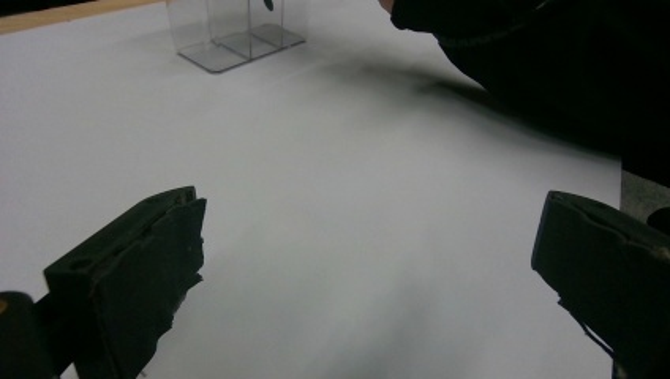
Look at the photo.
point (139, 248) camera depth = 6 centimetres
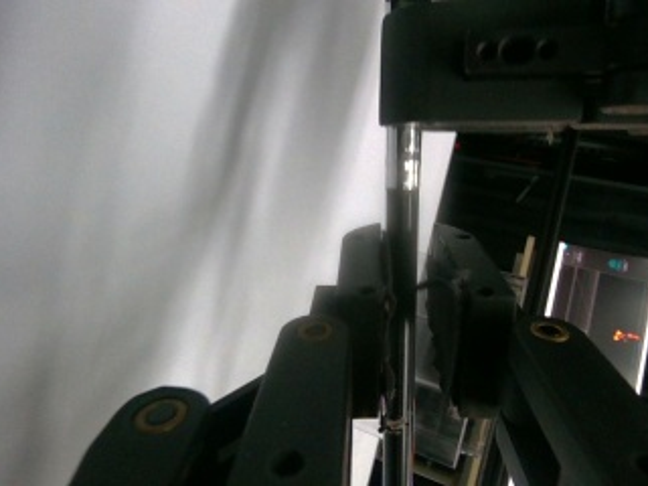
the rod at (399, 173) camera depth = 8 centimetres
